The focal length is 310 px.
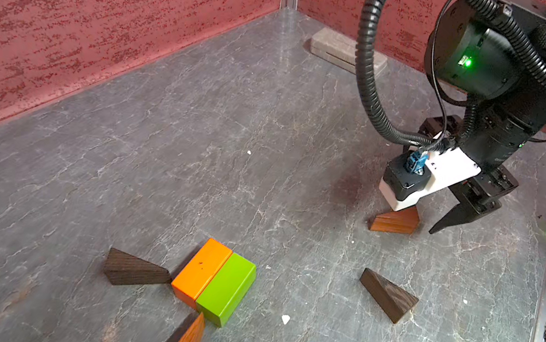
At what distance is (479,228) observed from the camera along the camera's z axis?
0.410 meters

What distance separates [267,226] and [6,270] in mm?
272

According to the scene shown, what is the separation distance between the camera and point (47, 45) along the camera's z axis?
521 mm

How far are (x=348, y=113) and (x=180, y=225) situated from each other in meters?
0.345

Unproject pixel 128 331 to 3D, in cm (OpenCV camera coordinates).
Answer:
(-13.8, 14.7, 31.5)

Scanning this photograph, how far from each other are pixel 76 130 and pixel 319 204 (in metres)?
0.367

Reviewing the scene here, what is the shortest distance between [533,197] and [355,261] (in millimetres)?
338

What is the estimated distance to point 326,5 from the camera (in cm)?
82.4

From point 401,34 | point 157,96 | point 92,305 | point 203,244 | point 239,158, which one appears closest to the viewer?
point 92,305

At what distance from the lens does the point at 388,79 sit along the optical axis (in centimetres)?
65.5

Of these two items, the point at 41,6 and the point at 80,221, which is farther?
the point at 41,6

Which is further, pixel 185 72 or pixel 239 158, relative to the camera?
pixel 185 72

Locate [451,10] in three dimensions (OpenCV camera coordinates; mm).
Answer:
(148, -123, 247)

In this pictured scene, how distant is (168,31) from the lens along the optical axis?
0.661 meters

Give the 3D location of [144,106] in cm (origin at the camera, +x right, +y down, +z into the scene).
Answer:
(-20.3, -9.5, 54.2)

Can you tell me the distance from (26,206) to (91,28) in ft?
0.956

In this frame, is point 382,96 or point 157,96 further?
point 382,96

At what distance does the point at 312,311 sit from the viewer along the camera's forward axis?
1.081ft

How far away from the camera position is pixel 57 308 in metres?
0.329

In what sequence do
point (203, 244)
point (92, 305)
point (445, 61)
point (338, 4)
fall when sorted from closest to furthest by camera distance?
point (445, 61) < point (92, 305) < point (203, 244) < point (338, 4)

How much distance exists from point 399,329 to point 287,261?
0.144 m

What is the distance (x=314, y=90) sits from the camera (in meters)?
0.606

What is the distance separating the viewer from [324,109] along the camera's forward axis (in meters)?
0.570
